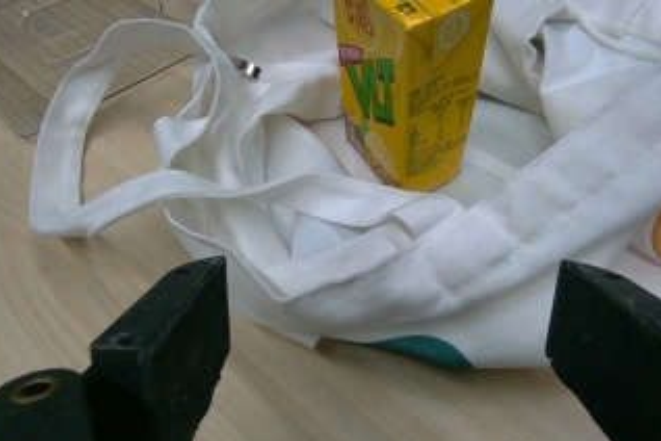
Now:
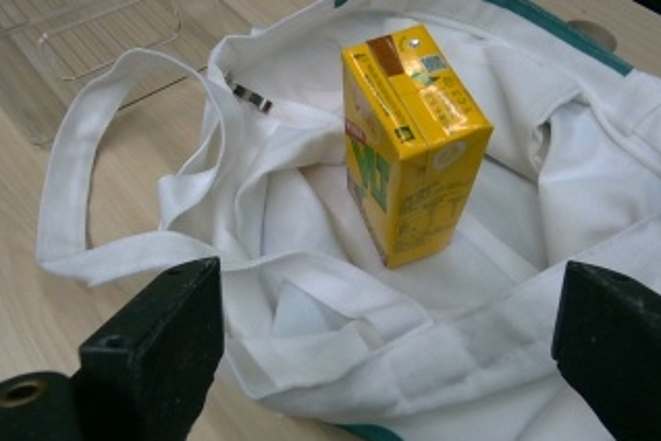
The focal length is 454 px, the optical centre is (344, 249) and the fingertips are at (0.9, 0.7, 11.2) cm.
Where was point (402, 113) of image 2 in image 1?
out of view
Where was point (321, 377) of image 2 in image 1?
[353, 270]
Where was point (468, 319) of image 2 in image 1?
[501, 193]
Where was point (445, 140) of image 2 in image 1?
[449, 9]
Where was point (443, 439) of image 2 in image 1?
[495, 336]
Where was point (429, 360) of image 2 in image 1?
[467, 244]
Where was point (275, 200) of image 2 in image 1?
[276, 152]
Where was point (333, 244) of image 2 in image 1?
[343, 173]
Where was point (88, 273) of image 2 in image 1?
[87, 220]
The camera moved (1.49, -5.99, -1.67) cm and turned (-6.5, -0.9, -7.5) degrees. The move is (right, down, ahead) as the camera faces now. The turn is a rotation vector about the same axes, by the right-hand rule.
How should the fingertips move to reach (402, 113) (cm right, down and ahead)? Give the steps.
Match in image 1: out of view, so can't triangulate
Depth by eye ≈ 17.6 cm
Right of the camera = (x − centre x) × depth / focal length = (402 − 344) × 17.6 / 454 = 2.2 cm
Down from the camera = (y − centre y) × depth / focal length = (113 − 249) × 17.6 / 454 = -5.3 cm
From the fingertips = (right, down, depth) − fingertips = (2.2, -5.3, 17.6) − (0.9, 0.7, 11.2) = (1.3, -6.0, 6.4) cm
Between the fingers? no
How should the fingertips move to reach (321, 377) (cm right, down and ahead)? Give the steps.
Match in image 1: (353, 270)
Lens distortion: small
Corrected for the turn = (353, 270) rotated by (6.5, 0.9, 7.5) degrees = (361, 220)
Parallax in y = 220 − 377 = -157 px
Pixels from centre = 220 − 249 = -29 px
Depth = (focal length × move down − pixels from centre × move ahead) / parallax = (454 × (-5.99) − (-29) × (-1.67)) / (-157) = (-2719.46 − 48.43) / (-157) = -2767.89 / (-157) = 17.6 cm
Right of the camera = (x − centre x) × depth / focal length = (321 − 344) × 17.6 / 454 = -0.9 cm
Down from the camera = (y − centre y) × depth / focal length = (377 − 249) × 17.6 / 454 = 5.0 cm
From the fingertips = (right, down, depth) − fingertips = (-0.9, 5.0, 17.6) − (0.9, 0.7, 11.2) = (-1.8, 4.3, 6.4) cm
Between the fingers? no
